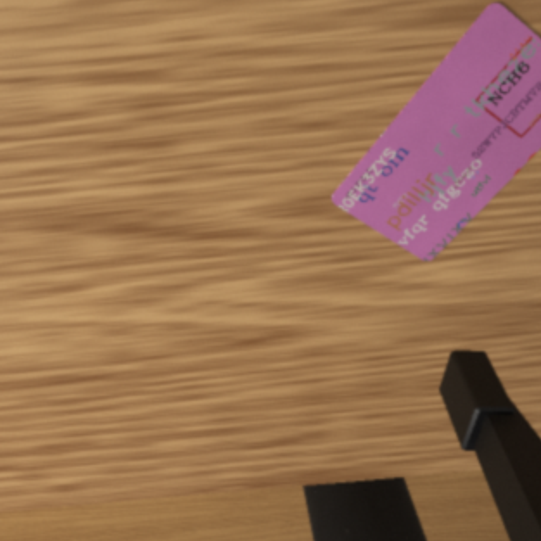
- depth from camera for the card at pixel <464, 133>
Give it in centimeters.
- Maybe 25 cm.
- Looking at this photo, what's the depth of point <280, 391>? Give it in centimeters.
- It's 30 cm away.
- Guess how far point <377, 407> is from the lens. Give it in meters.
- 0.32 m.
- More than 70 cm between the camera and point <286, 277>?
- no
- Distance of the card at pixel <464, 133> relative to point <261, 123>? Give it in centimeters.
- Around 8 cm.
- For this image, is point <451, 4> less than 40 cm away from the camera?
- yes
